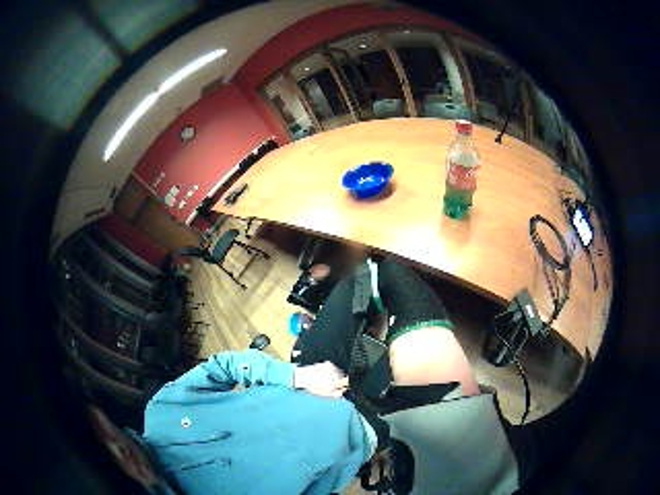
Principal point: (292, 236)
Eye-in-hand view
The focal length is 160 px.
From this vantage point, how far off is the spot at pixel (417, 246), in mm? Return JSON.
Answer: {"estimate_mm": 268}
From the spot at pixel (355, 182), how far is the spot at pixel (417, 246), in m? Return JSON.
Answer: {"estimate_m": 0.299}
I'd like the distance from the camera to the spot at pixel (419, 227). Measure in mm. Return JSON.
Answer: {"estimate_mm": 286}
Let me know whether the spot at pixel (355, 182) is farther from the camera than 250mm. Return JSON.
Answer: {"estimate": true}
